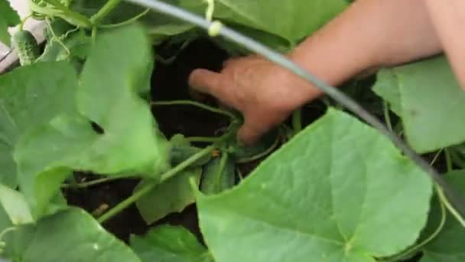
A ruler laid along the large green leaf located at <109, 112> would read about nineteen centimetres.
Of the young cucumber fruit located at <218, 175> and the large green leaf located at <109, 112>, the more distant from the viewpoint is the young cucumber fruit.
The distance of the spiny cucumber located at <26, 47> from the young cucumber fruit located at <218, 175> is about twenty-seven centimetres.
